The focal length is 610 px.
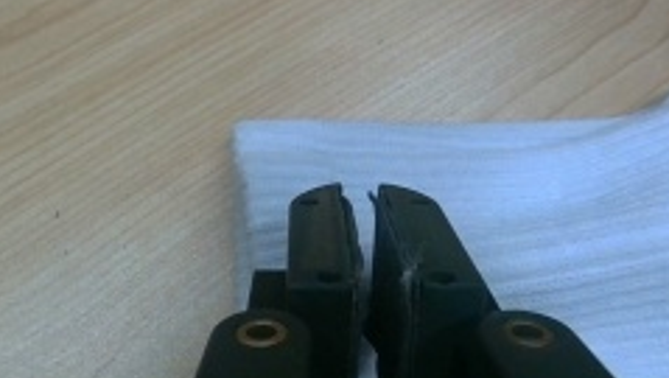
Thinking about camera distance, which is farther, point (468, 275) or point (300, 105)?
point (300, 105)

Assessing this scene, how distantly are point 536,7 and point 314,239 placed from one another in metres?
0.112

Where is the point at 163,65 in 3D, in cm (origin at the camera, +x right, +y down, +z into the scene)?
(-4.4, -3.1, 15.5)

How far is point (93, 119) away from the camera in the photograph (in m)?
0.148

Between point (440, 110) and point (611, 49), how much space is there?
1.90 inches

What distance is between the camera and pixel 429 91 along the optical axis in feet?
0.501

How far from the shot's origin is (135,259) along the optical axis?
13.3 cm

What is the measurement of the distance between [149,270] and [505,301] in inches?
2.94

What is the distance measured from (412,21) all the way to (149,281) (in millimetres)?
94

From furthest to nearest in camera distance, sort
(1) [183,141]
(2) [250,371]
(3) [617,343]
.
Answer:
1. (1) [183,141]
2. (3) [617,343]
3. (2) [250,371]

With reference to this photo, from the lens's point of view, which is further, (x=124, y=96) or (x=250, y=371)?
(x=124, y=96)

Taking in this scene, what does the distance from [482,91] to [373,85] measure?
0.088ft

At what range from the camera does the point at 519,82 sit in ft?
0.506

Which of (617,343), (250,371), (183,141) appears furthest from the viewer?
(183,141)

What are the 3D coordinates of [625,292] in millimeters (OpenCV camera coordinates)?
(53, 19, 113)

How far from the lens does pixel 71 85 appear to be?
152mm

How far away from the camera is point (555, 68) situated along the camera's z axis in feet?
0.512

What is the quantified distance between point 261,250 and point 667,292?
7.5 centimetres

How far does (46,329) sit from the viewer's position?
0.412ft

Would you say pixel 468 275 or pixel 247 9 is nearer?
pixel 468 275

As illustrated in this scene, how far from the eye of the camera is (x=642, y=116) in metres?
0.149

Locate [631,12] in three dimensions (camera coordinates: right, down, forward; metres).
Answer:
(0.077, -0.046, 0.164)

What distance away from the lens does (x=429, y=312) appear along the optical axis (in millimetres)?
75
